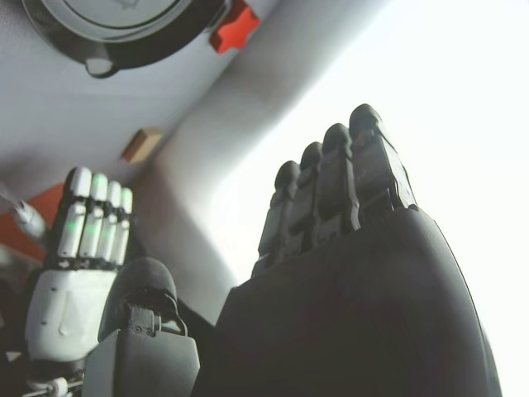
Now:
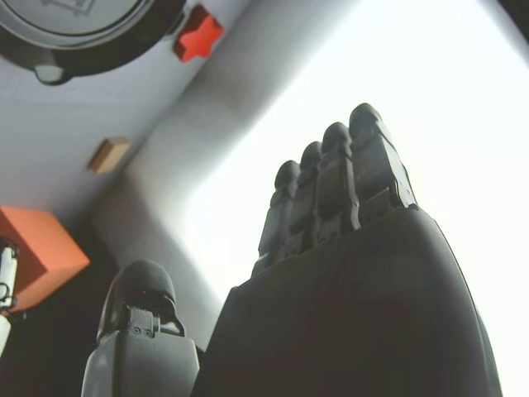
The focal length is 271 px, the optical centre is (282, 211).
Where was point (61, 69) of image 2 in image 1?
[110, 62]
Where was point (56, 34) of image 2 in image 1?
[107, 27]
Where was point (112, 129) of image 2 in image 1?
[147, 120]
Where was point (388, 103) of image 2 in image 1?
[422, 98]
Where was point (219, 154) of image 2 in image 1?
[247, 145]
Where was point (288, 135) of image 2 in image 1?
[318, 128]
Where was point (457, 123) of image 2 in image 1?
[493, 120]
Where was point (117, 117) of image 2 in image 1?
[153, 107]
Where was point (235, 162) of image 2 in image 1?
[263, 154]
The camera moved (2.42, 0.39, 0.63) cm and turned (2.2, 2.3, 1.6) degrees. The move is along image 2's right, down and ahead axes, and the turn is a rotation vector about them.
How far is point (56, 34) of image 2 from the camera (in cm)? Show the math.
Same point in image 1: (107, 27)
Lens distortion: too large to triangulate
Estimated depth ≈ 20.4 cm
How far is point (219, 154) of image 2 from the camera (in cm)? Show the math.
Same point in image 1: (247, 145)
Lens distortion: small
With the camera's turn undone = (247, 145) rotated by (-2.2, -2.3, -1.6) degrees = (235, 157)
Parallax in x = 235 − 219 = 16 px
Pixels from centre = 235 − 282 = -47 px
Depth = (focal length × move right − pixels from centre × move ahead) / parallax = (271 × 2.42 − (-47) × 0.63) / 16 = (655.82 − (-29.61)) / 16 = 685.43 / 16 = 42.8 cm
